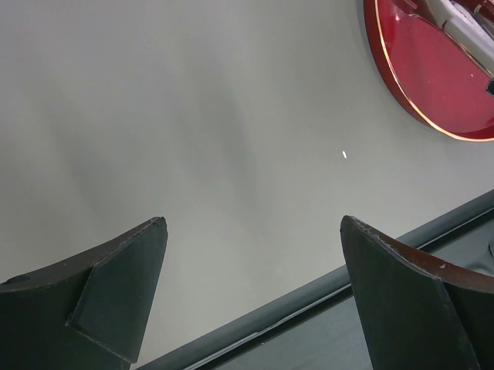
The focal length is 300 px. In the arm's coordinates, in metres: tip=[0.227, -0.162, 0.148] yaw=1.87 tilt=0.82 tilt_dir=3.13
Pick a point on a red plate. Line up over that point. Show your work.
Red plate: at (436, 82)
Going straight down, the gripper lands at: (209, 192)
Error right in the picture ≈ 0.254 m
Error up in the picture ≈ 0.112 m
Picture right, in the arm's axes = (cos(yaw), sin(yaw)) = (cos(1.87), sin(1.87)) = (-0.295, 0.956)
Picture up, in the arm's axes = (-sin(yaw), cos(yaw)) = (-0.956, -0.295)
Move = error right · picture right + error up · picture up = 0.254 · (-0.295, 0.956) + 0.112 · (-0.956, -0.295) = (-0.182, 0.210) m
Target = tip + move = (0.227, -0.162) + (-0.182, 0.210) = (0.045, 0.048) m
Length of the move = √((-0.182)² + 0.210²) = 0.278 m
Already lined up (within 0.02 m)? 0.278 ≥ 0.02, so no
